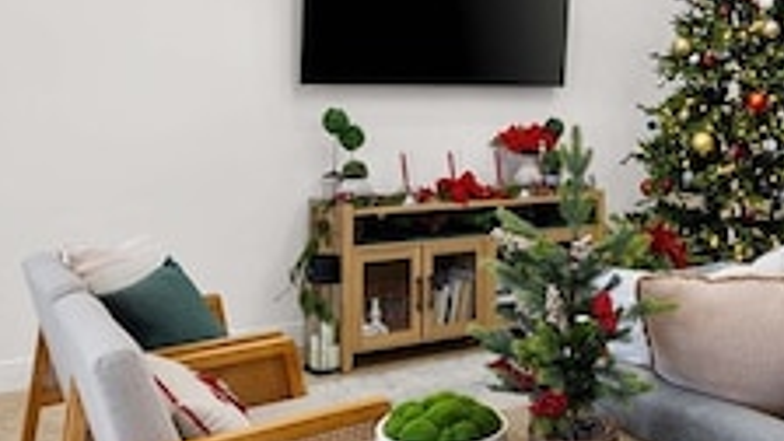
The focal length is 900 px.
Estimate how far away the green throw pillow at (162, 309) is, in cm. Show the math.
Edge pixels: (136, 343), (216, 298)
Real size ≈ 25.0 cm
Size in pixels = √((216 - 136)² + (343 - 298)²) = 92 px
Depth = focal length × real size / size in pixels = 900 × 25.0 / 92 = 244.6 cm
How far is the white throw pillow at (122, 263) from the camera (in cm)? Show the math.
Edge pixels: (68, 269), (168, 256)
Real size ≈ 26.5 cm
Size in pixels = √((168 - 68)² + (269 - 256)²) = 101 px
Depth = focal length × real size / size in pixels = 900 × 26.5 / 101 = 236.1 cm
